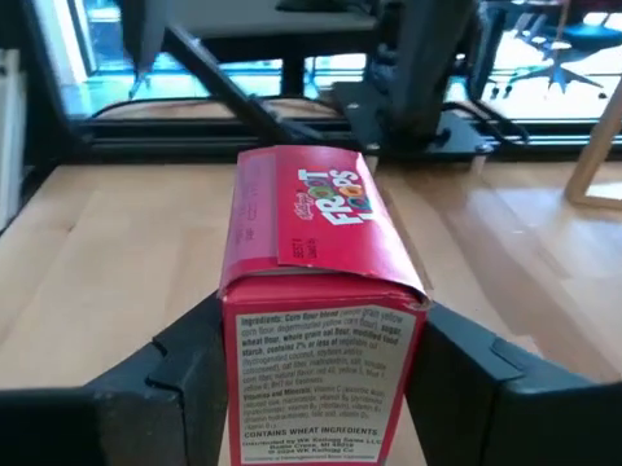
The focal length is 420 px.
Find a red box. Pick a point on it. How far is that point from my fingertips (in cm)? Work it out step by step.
Where the fingertips would meet: at (316, 304), depth ≈ 10.9 cm
Red box: at (327, 303), depth ≈ 8.1 cm
Forward = object depth − fingertip depth = 8.1 − 10.9 = -2.8 cm
Right of the fingertips ≈ -0.1 cm
Down from the fingertips ≈ -0.5 cm
Total distance = √(forward² + right² + down²) = √((-2.8)² + (-0.1)² + (-0.5)²) = 2.8 cm
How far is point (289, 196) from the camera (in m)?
0.10
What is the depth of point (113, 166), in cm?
41.1
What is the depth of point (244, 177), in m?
0.11
